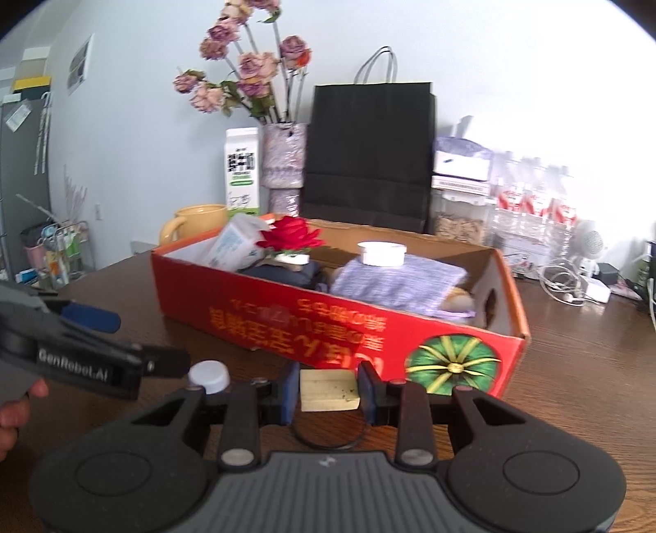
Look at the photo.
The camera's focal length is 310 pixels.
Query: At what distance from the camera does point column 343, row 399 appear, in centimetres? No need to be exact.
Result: Around 12 centimetres.
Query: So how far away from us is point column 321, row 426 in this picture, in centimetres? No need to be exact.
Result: Around 18 centimetres.
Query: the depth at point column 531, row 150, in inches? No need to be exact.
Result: Around 19 inches.
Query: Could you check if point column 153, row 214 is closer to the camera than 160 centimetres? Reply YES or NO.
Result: YES.
